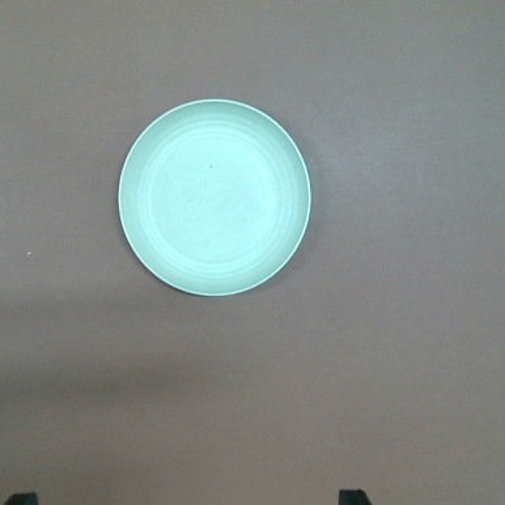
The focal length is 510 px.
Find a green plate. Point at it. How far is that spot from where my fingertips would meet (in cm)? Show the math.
Where the fingertips would meet: pixel (189, 500), depth ~ 16.4 cm
Green plate: pixel (215, 182), depth ~ 60.8 cm
Forward = object depth - fingertip depth = 60.8 - 16.4 = 44.4 cm
Right of the fingertips ~ 0.1 cm
Down from the fingertips ~ -22.0 cm
Distance = sqrt(forward**2 + right**2 + down**2) = sqrt(44.4**2 + 0.1**2 + (-22.0)**2) = 49.6 cm
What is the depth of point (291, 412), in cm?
66.3
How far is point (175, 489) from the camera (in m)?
0.687
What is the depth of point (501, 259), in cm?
62.0
